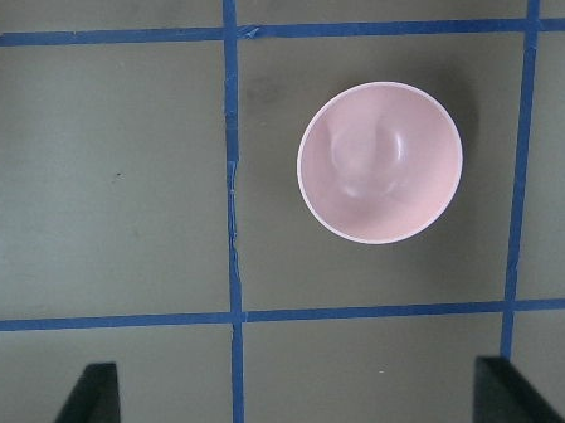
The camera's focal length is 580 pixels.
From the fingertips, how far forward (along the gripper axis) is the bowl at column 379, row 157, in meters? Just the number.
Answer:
0.314
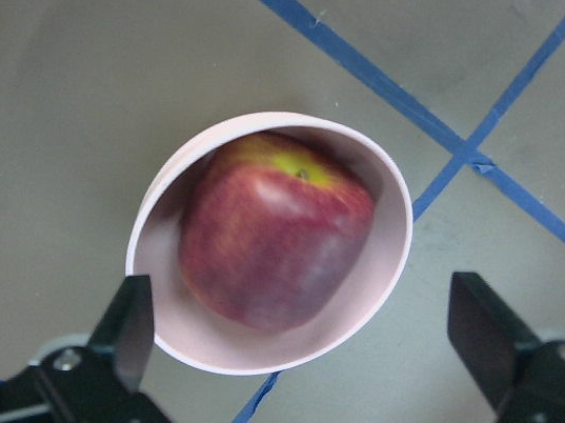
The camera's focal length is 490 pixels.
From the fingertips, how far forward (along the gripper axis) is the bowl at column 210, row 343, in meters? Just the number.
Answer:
0.045
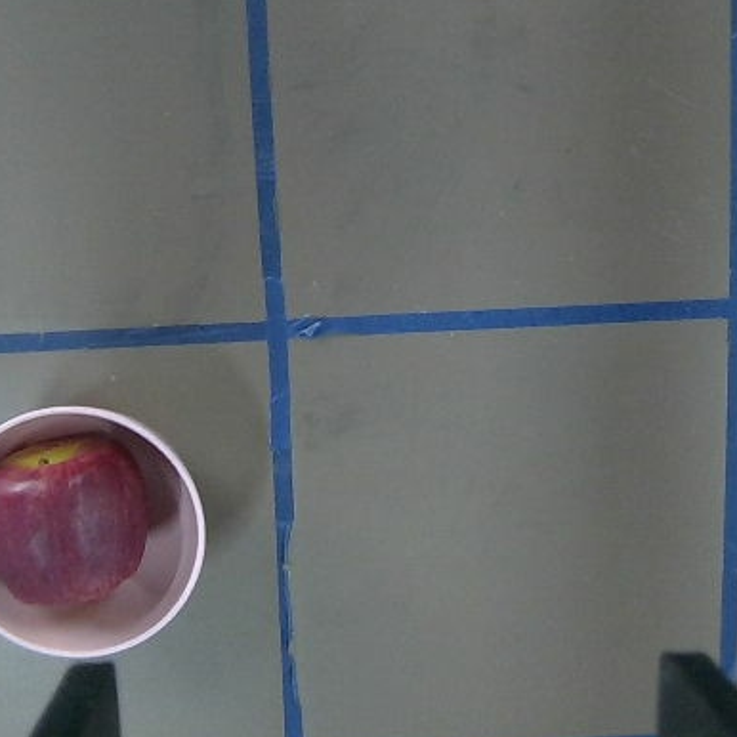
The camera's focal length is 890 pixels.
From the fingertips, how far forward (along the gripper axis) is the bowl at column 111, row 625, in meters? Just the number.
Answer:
0.253
